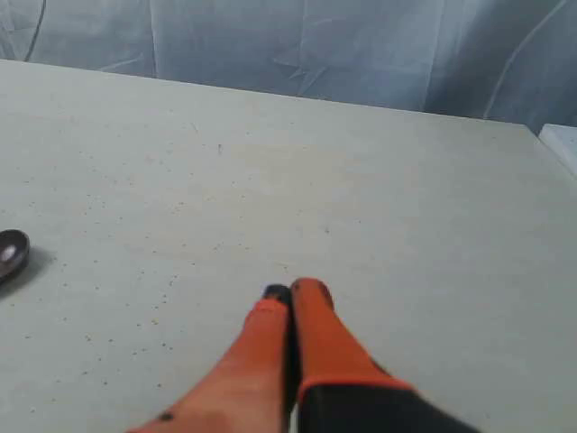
Depth of the spot at [325, 385] from the viewer (inches)? Just the number.
2.8
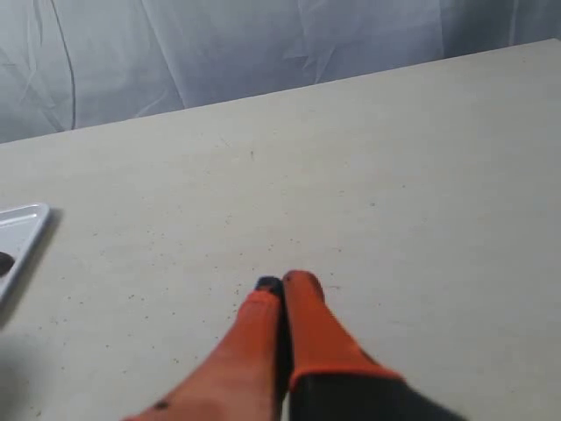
Depth of the spot at [513, 351] from the viewer (inches)? Just the number.
10.5
